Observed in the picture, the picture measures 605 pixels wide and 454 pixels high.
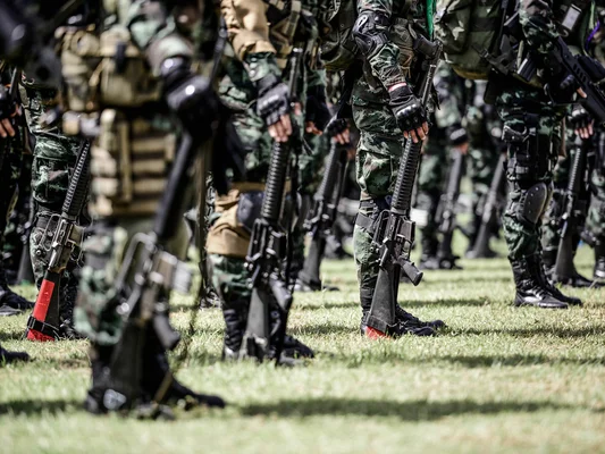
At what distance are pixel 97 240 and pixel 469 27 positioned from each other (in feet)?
23.8

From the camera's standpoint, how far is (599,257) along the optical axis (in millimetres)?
21380

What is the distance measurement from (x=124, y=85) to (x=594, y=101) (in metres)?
8.62

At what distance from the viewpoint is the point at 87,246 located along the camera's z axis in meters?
7.81

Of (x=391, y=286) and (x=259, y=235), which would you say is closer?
(x=259, y=235)

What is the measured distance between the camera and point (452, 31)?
1459cm

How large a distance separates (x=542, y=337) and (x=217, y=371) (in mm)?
3448

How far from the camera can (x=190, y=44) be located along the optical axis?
7589 mm

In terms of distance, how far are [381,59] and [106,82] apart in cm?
438

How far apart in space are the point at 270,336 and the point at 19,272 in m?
10.7

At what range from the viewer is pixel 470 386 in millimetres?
9025

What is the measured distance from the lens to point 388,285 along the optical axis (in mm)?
12063

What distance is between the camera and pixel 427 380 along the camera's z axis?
9290 millimetres

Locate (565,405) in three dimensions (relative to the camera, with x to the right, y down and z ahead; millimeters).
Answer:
(1164, 790, 8299)

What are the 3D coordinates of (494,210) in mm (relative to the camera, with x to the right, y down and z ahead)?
(2605, -224, 25488)

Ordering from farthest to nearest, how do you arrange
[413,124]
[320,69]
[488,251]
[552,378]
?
[488,251] > [320,69] > [413,124] > [552,378]

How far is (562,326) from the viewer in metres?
13.2

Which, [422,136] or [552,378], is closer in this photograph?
[552,378]

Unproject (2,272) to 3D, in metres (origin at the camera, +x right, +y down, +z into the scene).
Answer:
(-2.61, 0.40, 16.36)

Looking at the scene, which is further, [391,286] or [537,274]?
[537,274]

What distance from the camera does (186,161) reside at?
7242 mm

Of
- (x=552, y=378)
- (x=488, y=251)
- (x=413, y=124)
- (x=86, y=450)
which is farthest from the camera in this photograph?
(x=488, y=251)

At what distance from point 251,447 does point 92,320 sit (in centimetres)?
115
